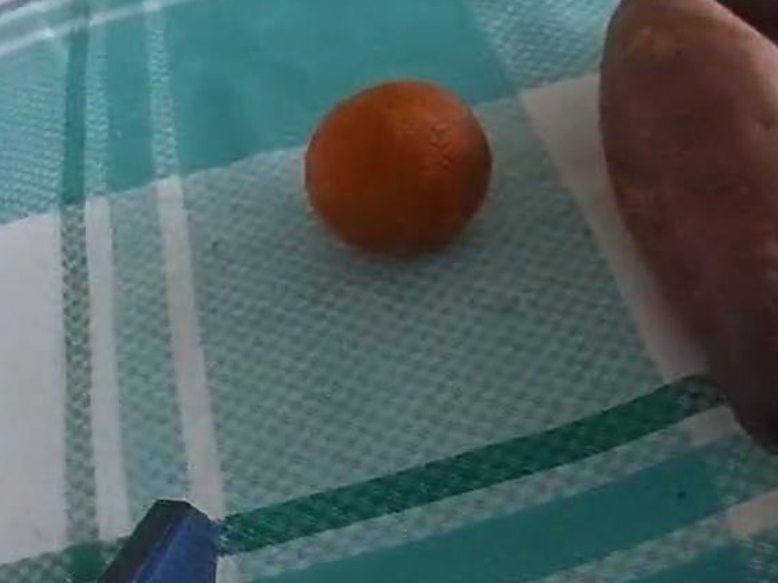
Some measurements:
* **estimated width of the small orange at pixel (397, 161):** 3.2 cm.
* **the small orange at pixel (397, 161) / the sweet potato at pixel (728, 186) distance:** 5.3 cm.
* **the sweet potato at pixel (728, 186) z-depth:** 12.5 cm.
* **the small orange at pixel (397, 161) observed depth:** 13.9 cm.
